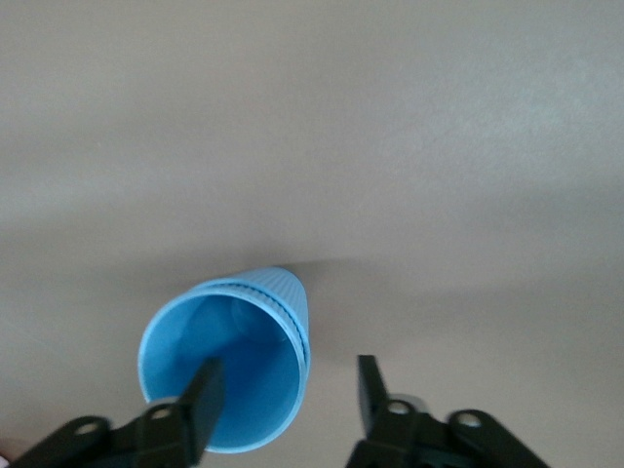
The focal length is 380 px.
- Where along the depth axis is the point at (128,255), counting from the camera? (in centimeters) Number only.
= 31.2
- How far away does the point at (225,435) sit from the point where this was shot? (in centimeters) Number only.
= 17.7
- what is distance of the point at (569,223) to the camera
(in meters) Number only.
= 0.275
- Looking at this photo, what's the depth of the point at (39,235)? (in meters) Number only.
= 0.318
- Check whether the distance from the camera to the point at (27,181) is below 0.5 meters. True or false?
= true
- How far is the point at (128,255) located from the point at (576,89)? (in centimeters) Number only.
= 36.3
